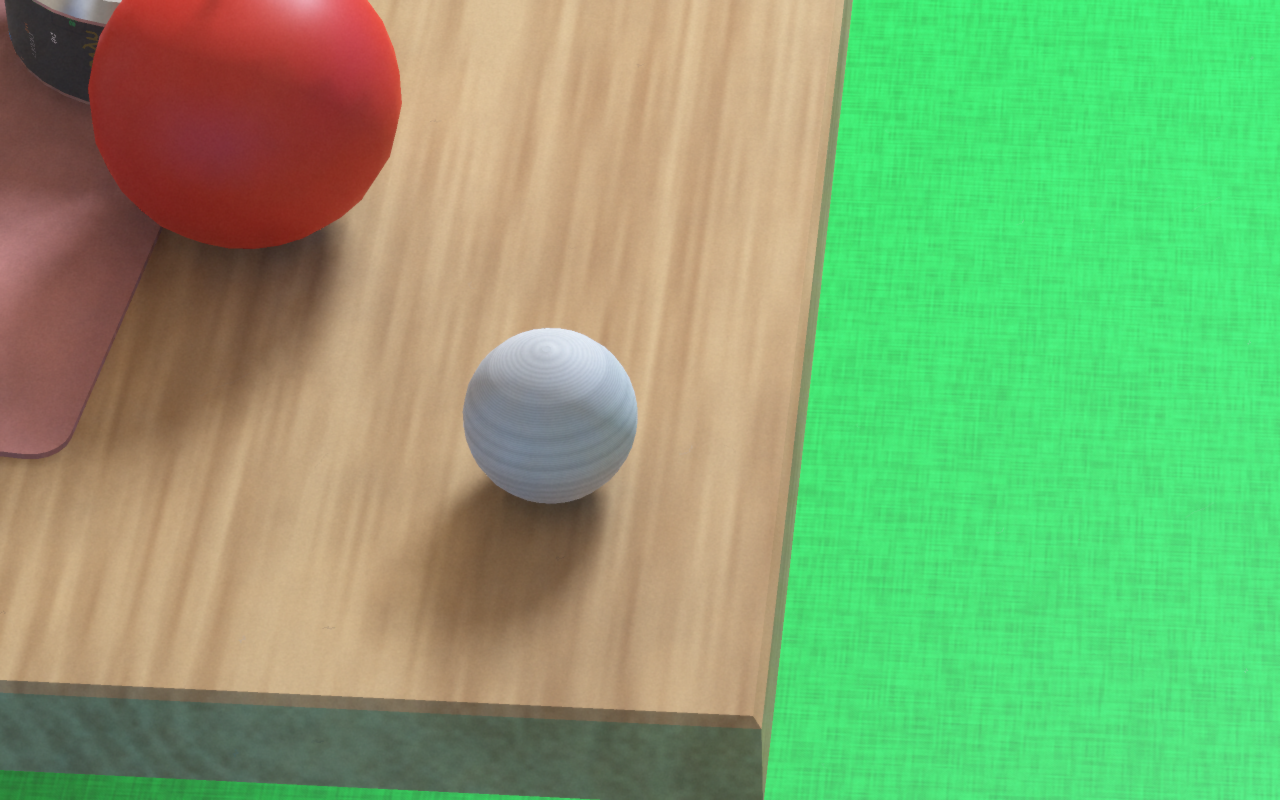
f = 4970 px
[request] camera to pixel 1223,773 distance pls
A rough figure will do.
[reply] It's 196 centimeters away.
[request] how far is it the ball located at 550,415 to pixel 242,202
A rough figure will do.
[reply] I get 11 centimeters.
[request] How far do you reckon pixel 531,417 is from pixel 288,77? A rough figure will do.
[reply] That's roughly 11 centimeters.
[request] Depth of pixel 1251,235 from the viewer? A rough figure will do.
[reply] Its depth is about 222 centimeters.
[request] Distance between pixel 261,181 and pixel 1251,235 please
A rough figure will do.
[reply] Roughly 111 centimeters in a straight line.
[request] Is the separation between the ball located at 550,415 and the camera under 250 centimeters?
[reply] yes
